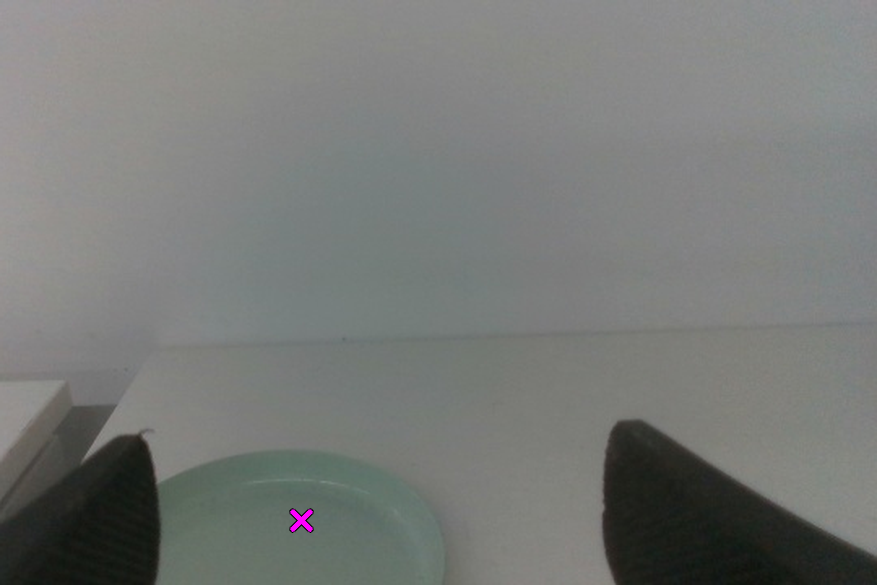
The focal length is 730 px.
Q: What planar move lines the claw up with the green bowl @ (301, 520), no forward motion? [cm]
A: 3.7 cm left and 20.7 cm down
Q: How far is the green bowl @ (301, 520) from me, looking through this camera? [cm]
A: about 42.3 cm
